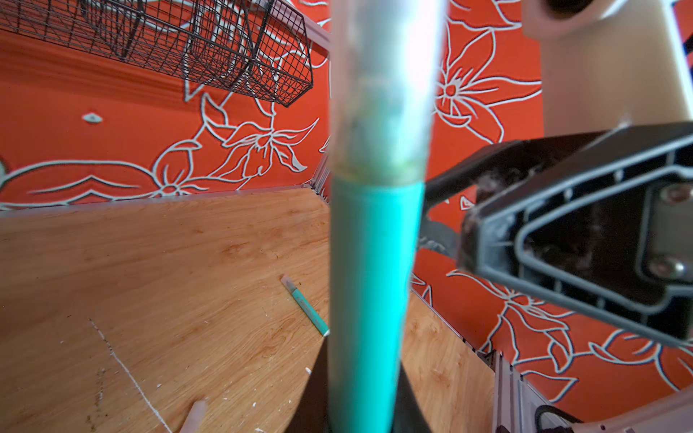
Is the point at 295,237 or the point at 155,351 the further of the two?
the point at 295,237

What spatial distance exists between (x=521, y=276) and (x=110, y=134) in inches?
21.90

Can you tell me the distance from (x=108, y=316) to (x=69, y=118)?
26.7 cm

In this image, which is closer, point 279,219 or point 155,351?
point 155,351

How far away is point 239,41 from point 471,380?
2.570ft

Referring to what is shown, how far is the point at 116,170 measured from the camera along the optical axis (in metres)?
0.42

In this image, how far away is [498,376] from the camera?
588mm

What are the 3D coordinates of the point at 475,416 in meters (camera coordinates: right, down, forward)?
(0.234, 0.372, 0.462)

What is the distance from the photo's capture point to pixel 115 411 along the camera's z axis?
0.25m

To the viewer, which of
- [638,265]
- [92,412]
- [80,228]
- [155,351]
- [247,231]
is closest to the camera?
[638,265]

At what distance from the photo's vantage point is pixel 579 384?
580 mm

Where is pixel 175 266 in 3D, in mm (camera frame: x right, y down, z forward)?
(-288, 89, 395)

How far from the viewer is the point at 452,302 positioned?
710mm

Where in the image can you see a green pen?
(369, 285)

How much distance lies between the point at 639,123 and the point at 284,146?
0.68m

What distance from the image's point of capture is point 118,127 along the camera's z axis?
15.41 inches

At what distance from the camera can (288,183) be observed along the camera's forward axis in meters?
0.80

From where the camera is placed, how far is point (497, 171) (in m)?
0.12
